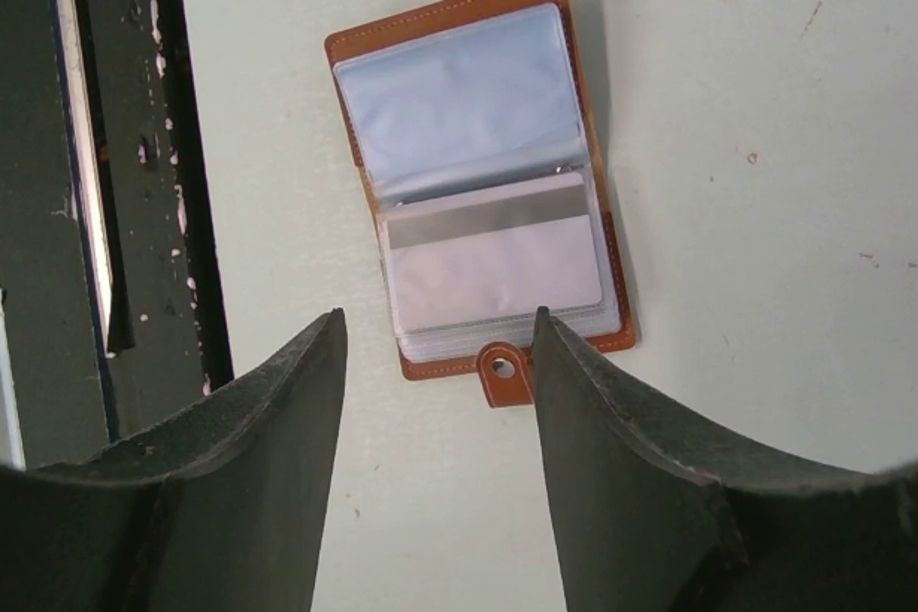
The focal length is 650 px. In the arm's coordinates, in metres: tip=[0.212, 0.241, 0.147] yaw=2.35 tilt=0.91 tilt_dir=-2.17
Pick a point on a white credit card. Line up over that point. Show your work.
White credit card: at (488, 250)
Where the gripper would land: (509, 294)
Error right in the image ≈ -0.009 m
Error up in the image ≈ 0.018 m
Image right, in the arm's axes = (cos(yaw), sin(yaw)) = (cos(2.35), sin(2.35)) = (-0.703, 0.711)
Image up, in the arm's axes = (-sin(yaw), cos(yaw)) = (-0.711, -0.703)
Move = error right × image right + error up × image up = -0.009 × (-0.703, 0.711) + 0.018 × (-0.711, -0.703) = (-0.006, -0.019) m
Target = tip + move = (0.212, 0.241) + (-0.006, -0.019) = (0.206, 0.222) m
Distance to move = √((-0.006)² + (-0.019)²) = 0.01992 m
Lined up before moving (within 0.02 m)? 0.01992 < 0.02, so yes
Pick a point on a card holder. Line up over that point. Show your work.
Card holder: at (459, 78)
Where the gripper would land: (509, 294)
Error right in the image ≈ -0.019 m
Error up in the image ≈ 0.088 m
Image right, in the arm's axes = (cos(yaw), sin(yaw)) = (cos(2.35), sin(2.35)) = (-0.703, 0.711)
Image up, in the arm's axes = (-sin(yaw), cos(yaw)) = (-0.711, -0.703)
Move = error right × image right + error up × image up = -0.019 × (-0.703, 0.711) + 0.088 × (-0.711, -0.703) = (-0.049, -0.075) m
Target = tip + move = (0.212, 0.241) + (-0.049, -0.075) = (0.163, 0.166) m
Distance to move = √((-0.049)² + (-0.075)²) = 0.090 m
Lined up before moving (within 0.02 m)? 0.090 ≥ 0.02, so no
